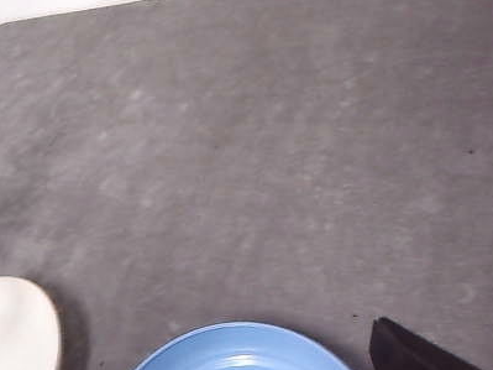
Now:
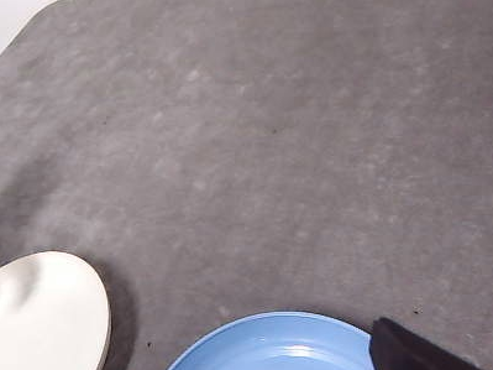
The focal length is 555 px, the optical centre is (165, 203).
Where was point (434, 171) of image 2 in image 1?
[365, 179]
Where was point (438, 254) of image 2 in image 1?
[372, 258]
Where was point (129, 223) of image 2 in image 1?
[78, 243]
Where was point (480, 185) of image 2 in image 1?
[407, 190]
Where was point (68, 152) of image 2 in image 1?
[14, 175]
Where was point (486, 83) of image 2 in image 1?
[409, 94]
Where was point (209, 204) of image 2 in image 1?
[156, 221]
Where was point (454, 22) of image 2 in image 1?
[378, 38]
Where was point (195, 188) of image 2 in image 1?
[142, 206]
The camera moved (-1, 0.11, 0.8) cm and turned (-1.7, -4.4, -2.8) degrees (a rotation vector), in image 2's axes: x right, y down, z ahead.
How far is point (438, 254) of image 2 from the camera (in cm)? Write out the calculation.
In image 1: (372, 258)
Lens distortion: small
Without the rotation = (372, 258) rotated by (1.7, 4.4, 2.8) degrees = (419, 254)
Parallax in x = 419 - 438 = -19 px
Pixels from centre = 419 - 165 = 254 px
Depth = (focal length * move right - pixels from centre * move ahead) / parallax = (555 * (-1) - 254 * 0.8) / (-19) = (-555 - 203.2) / (-19) = -758.2 / (-19) = 39.9 cm
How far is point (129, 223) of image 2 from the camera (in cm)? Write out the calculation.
In image 1: (78, 243)
Lens distortion: small
Without the rotation = (78, 243) rotated by (1.7, 4.4, 2.8) degrees = (120, 223)
Parallax in x = 120 - 129 = -9 px, too small to triangulate
Estimated depth ≈ 56.6 cm
